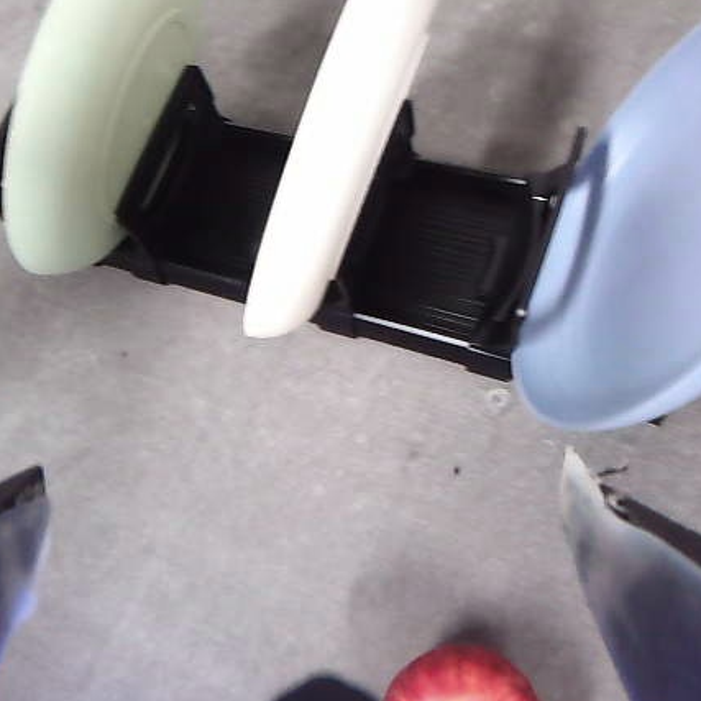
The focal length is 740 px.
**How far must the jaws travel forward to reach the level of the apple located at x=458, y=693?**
11.0 centimetres

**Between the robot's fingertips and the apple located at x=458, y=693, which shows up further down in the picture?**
the apple located at x=458, y=693

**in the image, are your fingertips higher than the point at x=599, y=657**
yes

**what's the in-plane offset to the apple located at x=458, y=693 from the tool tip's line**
right by 5.8 centimetres / down by 16.4 centimetres

